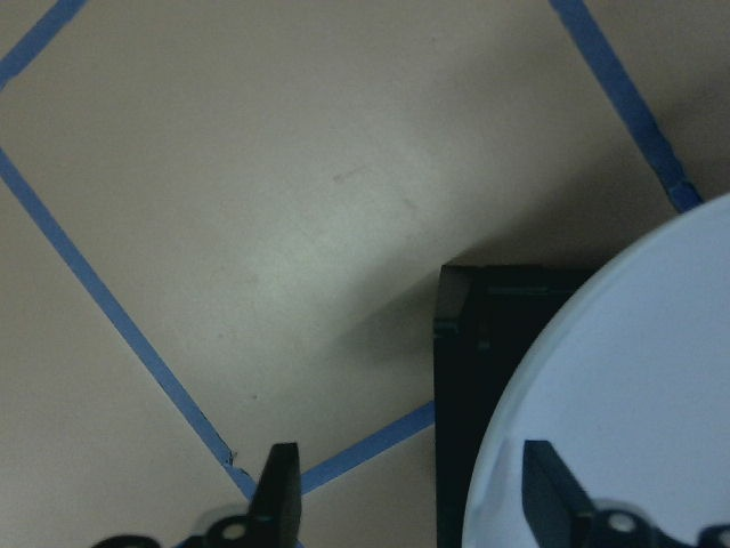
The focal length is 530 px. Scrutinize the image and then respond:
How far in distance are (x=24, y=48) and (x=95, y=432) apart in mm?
189

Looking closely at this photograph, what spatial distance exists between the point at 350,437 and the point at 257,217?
0.376 feet

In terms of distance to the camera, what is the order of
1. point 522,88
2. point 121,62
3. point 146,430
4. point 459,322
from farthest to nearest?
1. point 146,430
2. point 121,62
3. point 522,88
4. point 459,322

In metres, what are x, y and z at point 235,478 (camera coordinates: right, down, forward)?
(-0.071, 0.106, 0.274)

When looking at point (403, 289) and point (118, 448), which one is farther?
point (118, 448)

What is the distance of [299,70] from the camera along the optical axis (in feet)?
0.71

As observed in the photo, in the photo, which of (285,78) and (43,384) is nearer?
(285,78)

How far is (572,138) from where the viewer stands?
209 millimetres

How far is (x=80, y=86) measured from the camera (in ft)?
0.77

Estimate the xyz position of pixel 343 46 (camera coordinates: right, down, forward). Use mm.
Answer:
(-12, -90, 213)

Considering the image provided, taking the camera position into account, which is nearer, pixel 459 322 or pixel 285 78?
pixel 459 322

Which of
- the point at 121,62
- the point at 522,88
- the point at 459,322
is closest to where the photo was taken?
the point at 459,322

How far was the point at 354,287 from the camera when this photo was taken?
24.0 cm

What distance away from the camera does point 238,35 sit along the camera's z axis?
21.8 centimetres

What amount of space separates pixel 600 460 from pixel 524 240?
89 mm

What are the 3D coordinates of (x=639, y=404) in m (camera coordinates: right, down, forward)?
(0.095, 0.047, 0.191)

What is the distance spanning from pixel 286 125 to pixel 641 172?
144 mm

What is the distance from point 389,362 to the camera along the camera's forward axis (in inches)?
9.74

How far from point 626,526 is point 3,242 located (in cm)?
28.6

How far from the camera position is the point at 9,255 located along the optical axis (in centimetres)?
26.1

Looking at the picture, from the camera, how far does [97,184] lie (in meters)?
0.25

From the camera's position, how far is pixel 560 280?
8.23 inches

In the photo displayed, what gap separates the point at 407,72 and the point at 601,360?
0.13 m
